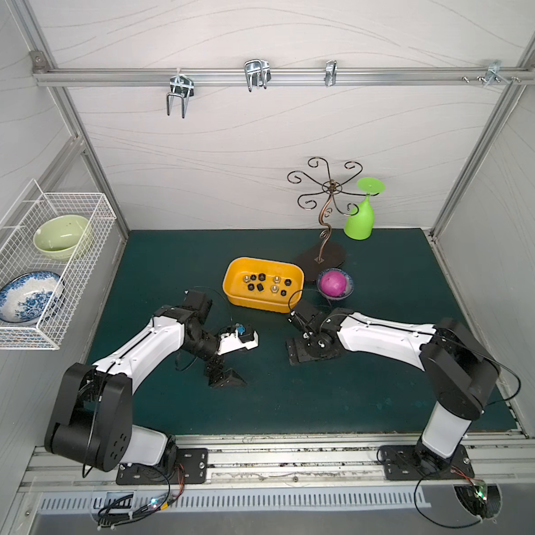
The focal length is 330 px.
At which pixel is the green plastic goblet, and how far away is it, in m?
(358, 226), 0.957 m
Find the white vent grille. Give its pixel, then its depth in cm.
(388, 498), 71.5 cm
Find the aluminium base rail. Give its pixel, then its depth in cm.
(237, 462), 76.4 cm
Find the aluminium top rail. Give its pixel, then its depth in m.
(42, 75), 0.779 m
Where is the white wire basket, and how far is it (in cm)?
(18, 291), 64.4 cm
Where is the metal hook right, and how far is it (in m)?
(493, 75), 0.784 m
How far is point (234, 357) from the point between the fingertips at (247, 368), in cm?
9.9
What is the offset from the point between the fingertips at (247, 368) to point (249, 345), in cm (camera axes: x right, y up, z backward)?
1.1, 7.8, 7.7
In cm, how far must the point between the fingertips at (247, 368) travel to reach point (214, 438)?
19.4
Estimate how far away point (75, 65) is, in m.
0.81
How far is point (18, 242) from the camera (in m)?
0.69
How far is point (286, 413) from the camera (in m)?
0.83
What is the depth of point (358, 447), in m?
0.79
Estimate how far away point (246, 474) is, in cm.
74.3
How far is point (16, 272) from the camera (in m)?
0.69
